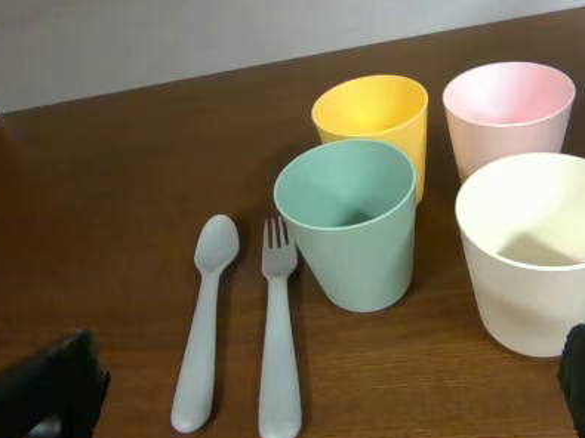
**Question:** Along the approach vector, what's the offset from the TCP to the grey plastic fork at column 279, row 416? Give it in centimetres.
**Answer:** 9.6

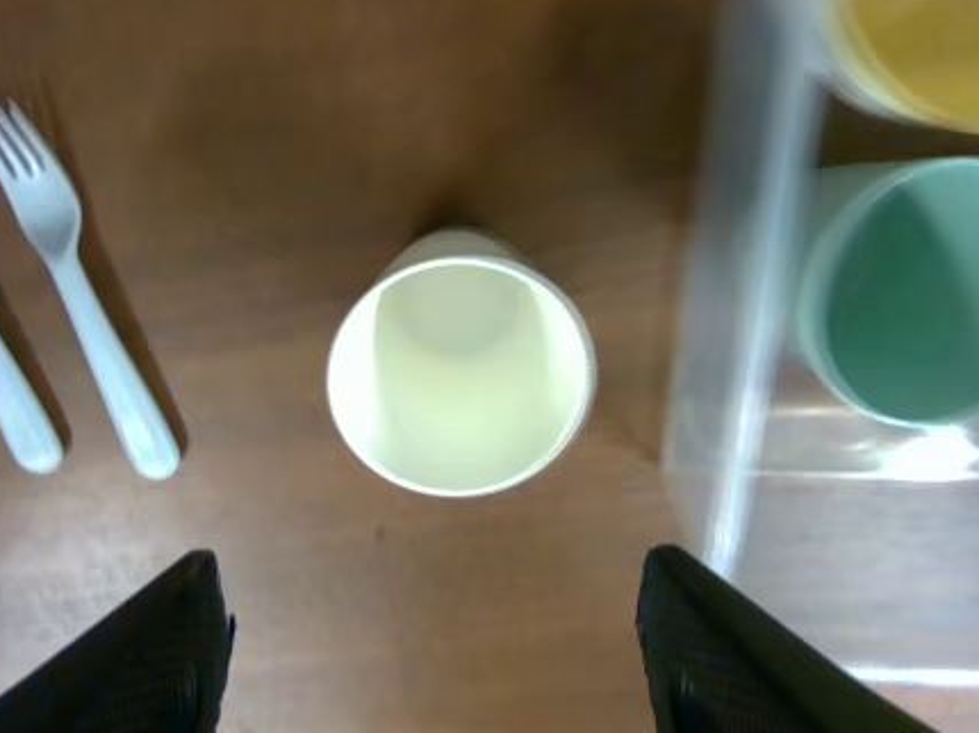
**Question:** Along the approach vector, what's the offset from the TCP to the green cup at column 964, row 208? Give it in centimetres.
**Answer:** 12.0

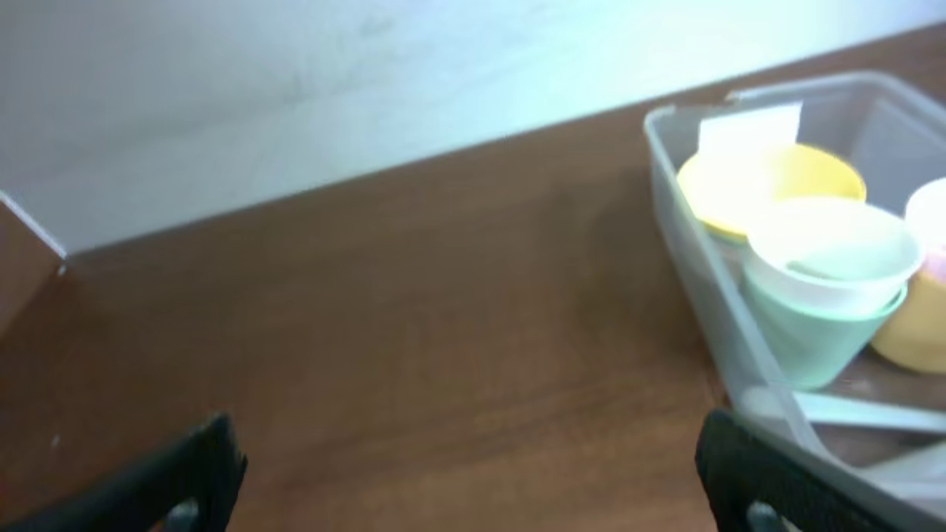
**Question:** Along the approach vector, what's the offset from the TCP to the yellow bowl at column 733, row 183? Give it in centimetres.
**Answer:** 29.7

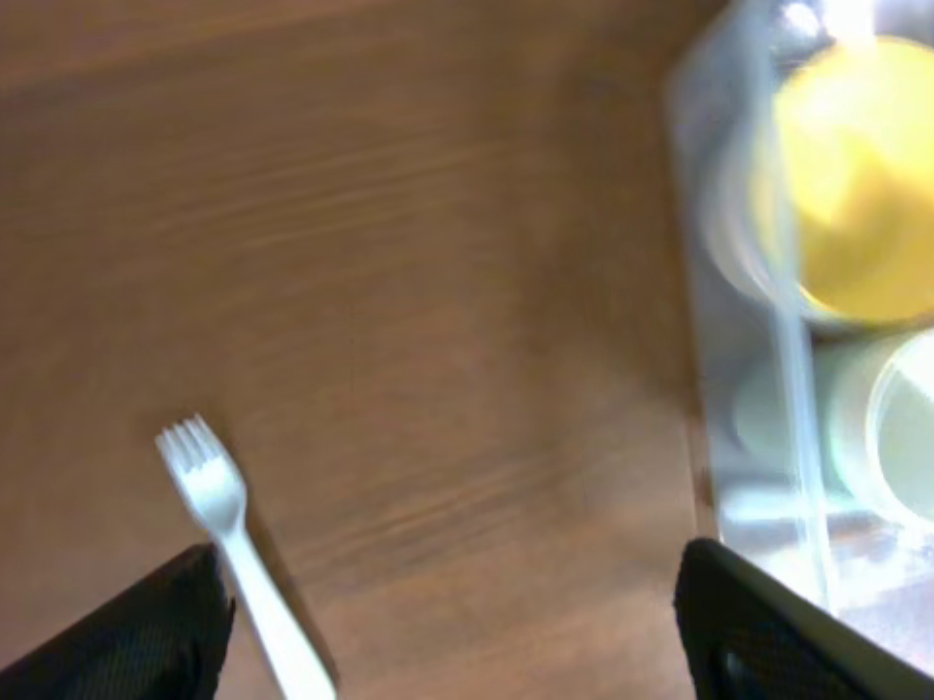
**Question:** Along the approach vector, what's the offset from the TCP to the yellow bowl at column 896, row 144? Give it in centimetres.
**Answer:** 24.7

